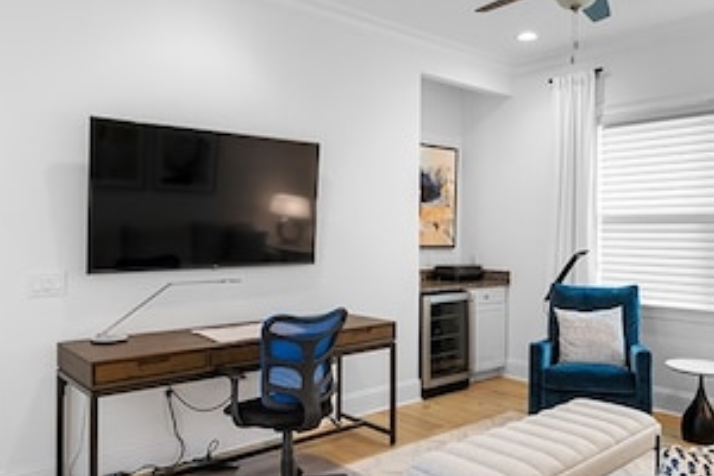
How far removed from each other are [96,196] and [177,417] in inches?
50.8

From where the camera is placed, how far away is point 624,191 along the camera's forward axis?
492 cm

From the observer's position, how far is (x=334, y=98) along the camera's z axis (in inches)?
172

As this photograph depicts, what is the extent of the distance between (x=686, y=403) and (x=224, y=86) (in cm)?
378

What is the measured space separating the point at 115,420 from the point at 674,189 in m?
3.95

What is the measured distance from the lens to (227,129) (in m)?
3.90

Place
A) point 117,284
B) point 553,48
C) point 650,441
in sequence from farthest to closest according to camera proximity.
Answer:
point 553,48
point 117,284
point 650,441

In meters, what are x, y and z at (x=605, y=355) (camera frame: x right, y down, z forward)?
(1.58, 0.74, 4.06)

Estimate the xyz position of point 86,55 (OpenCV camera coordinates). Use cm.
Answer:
(-134, -92, 337)

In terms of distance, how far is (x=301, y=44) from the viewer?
419 centimetres

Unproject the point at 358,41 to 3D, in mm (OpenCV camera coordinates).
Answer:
(21, -1357, 4481)

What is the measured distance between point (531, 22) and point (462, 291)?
2.14 metres

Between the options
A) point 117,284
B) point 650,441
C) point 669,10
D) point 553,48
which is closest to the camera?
point 650,441

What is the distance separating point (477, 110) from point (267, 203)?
2762 mm

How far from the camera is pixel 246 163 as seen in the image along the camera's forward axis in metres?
3.81

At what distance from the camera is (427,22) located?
180 inches

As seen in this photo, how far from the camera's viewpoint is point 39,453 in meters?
3.31

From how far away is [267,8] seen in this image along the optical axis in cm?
403

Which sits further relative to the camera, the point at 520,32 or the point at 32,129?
the point at 520,32

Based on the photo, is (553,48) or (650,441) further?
(553,48)

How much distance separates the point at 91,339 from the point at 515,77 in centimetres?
399

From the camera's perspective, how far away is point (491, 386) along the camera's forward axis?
5.37 meters

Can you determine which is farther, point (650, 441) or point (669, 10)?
point (669, 10)
